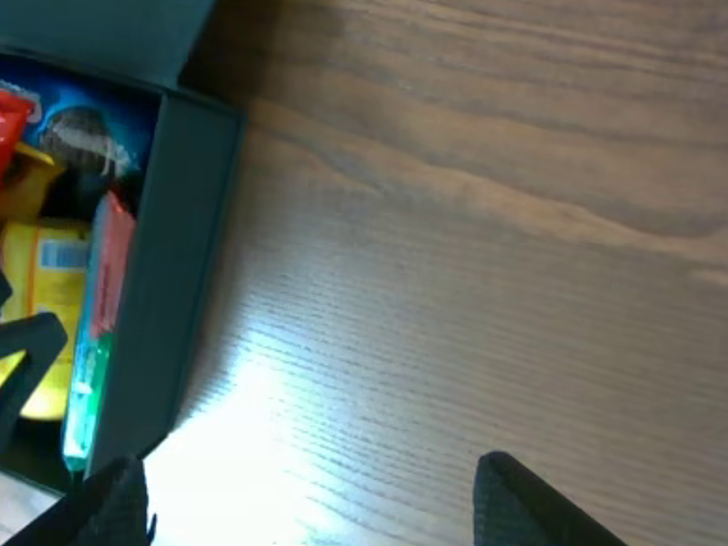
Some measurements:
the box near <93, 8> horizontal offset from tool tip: 0.08 meters left
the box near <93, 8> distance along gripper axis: 0.18 meters
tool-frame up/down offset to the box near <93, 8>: 0.07 meters up
